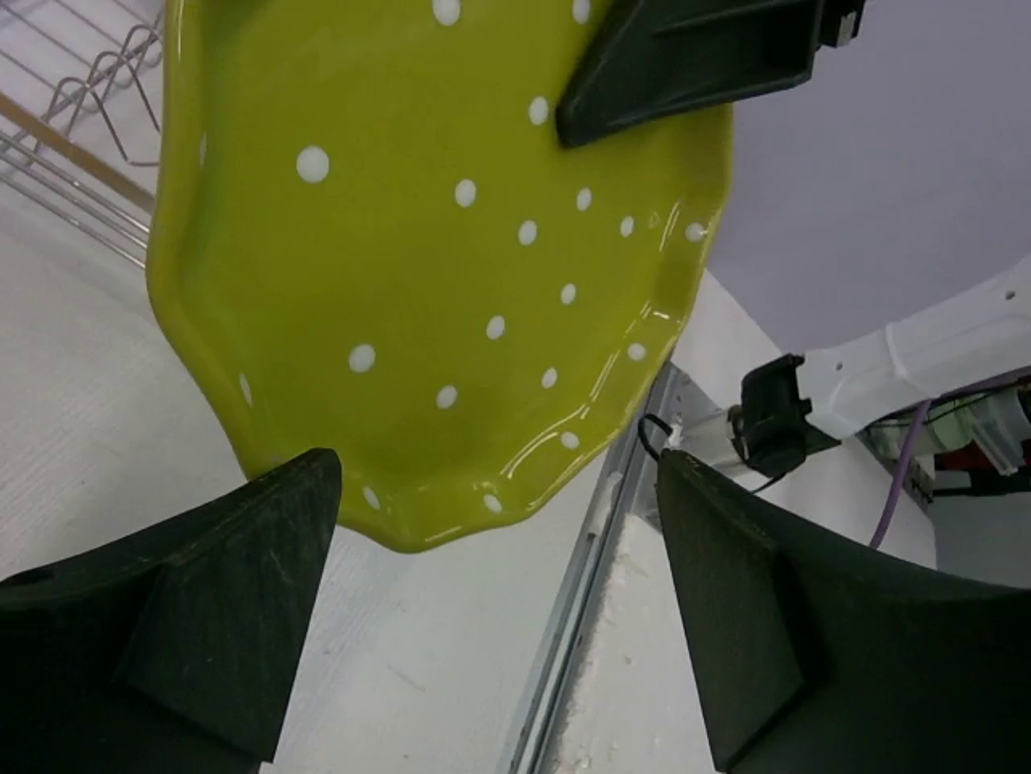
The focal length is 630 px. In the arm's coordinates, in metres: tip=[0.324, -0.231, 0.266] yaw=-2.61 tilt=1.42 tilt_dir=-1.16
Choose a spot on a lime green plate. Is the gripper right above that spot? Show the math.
Lime green plate: pixel (435, 294)
Going straight down, the gripper lands at: (393, 518)
Offset right in the image ~ -0.011 m (measured parallel to the ground, though from here the point appears right of the landing spot)
Offset up in the image ~ 0.055 m
Image right, in the arm's axes = (cos(yaw), sin(yaw)) = (cos(-2.61), sin(-2.61)) = (-0.862, -0.507)
Image up, in the arm's axes = (-sin(yaw), cos(yaw)) = (0.507, -0.862)
Move = offset right * image right + offset up * image up = -0.011 * (-0.862, -0.507) + 0.055 * (0.507, -0.862) = (0.037, -0.042) m
New position = tip + move = (0.324, -0.231) + (0.037, -0.042) = (0.361, -0.273) m
Distance to move = sqrt(0.037**2 + (-0.042)**2) = 0.056 m
Lined up (within 0.02 m)? 0.056 >= 0.02, so no
